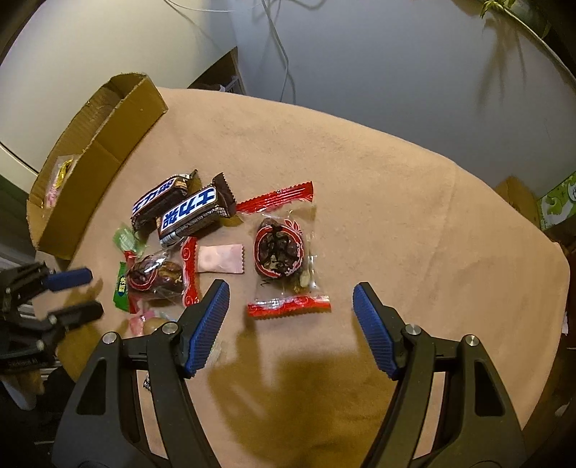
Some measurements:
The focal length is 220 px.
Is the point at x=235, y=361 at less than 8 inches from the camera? yes
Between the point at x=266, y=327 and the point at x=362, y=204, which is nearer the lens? the point at x=266, y=327
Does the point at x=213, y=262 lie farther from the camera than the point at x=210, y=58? no
